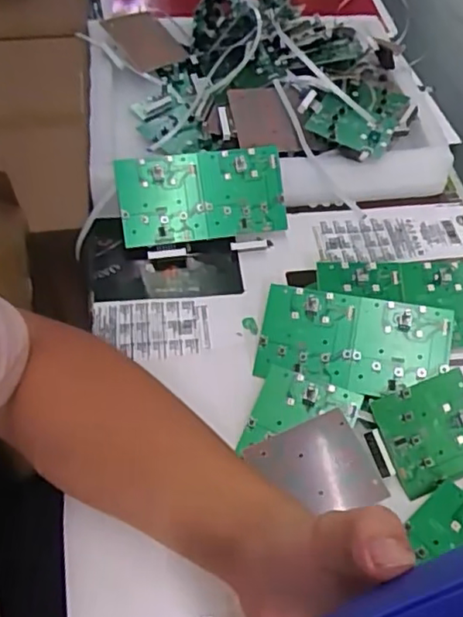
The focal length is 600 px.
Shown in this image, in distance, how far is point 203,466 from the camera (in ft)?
1.098

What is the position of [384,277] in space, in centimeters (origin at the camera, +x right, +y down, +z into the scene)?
(13.2, -2.7, 50.5)

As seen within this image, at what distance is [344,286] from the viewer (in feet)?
1.632

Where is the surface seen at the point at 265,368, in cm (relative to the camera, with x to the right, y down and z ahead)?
(2.7, 4.8, 46.9)

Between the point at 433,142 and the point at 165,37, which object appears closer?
the point at 433,142

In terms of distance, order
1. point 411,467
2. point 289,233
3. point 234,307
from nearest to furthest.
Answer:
point 411,467
point 234,307
point 289,233

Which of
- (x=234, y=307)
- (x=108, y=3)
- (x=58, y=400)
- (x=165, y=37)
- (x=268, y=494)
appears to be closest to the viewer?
(x=268, y=494)

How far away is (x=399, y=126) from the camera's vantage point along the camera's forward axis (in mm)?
606

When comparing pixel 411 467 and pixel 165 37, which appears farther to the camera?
pixel 165 37

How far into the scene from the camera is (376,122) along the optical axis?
0.582 metres

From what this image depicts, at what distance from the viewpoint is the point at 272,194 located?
1.834ft

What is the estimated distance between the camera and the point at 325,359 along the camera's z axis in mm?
470

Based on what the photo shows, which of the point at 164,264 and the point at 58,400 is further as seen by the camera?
the point at 164,264

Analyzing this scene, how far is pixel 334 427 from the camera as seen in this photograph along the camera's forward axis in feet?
1.403

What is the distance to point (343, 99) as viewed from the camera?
607 millimetres

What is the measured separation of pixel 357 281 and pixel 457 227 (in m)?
0.156

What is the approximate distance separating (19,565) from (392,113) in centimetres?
56.1

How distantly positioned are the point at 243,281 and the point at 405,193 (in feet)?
0.651

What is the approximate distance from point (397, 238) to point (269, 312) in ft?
0.557

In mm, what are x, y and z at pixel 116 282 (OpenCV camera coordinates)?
(-99, -22, 530)

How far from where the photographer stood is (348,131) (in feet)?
1.913

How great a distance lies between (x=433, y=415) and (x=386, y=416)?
0.036 metres

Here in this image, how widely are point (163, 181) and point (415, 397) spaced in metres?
0.291
